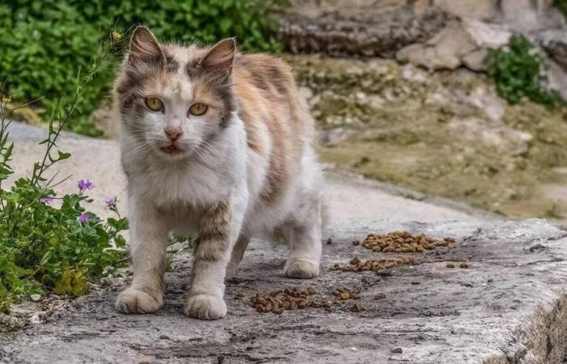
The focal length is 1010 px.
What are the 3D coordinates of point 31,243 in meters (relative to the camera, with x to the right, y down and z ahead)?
(-1.05, 0.25, 4.19)

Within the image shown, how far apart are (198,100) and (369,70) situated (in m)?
7.95

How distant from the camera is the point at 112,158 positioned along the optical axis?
8289 mm

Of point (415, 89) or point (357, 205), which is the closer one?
point (357, 205)

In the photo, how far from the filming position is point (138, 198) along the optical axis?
4.02 m

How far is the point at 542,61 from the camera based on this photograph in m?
11.7

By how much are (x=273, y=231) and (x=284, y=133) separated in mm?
557

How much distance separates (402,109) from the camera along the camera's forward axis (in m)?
11.2

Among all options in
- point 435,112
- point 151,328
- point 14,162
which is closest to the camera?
point 151,328

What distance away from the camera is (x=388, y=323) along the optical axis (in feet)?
12.8

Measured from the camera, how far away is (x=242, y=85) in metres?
4.50

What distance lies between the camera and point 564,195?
9.57 metres

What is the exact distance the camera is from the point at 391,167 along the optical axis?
9.91m

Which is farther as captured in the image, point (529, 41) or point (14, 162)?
point (529, 41)

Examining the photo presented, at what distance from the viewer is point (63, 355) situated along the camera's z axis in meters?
3.39

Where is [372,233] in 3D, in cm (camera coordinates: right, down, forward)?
(53, 31, 604)

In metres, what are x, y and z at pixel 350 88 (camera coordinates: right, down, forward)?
(0.76, -1.06, 11.39)

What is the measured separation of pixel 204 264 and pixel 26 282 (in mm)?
722

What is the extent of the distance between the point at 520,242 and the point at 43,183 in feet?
10.7

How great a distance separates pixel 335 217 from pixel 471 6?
5.13 m

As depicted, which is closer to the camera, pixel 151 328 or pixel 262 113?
pixel 151 328

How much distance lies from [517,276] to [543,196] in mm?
5268

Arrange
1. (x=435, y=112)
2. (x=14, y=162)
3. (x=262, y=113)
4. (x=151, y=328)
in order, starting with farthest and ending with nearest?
1. (x=435, y=112)
2. (x=14, y=162)
3. (x=262, y=113)
4. (x=151, y=328)
